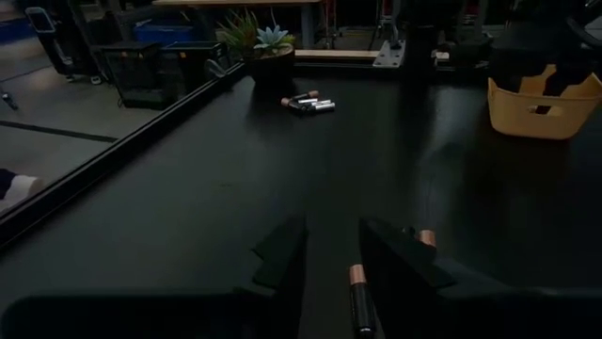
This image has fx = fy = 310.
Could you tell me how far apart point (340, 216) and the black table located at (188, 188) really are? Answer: 176 mm
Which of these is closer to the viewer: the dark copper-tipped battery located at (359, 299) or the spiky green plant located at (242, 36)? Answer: the dark copper-tipped battery
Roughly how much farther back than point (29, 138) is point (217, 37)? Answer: 841 mm
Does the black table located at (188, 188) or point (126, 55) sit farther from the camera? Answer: point (126, 55)
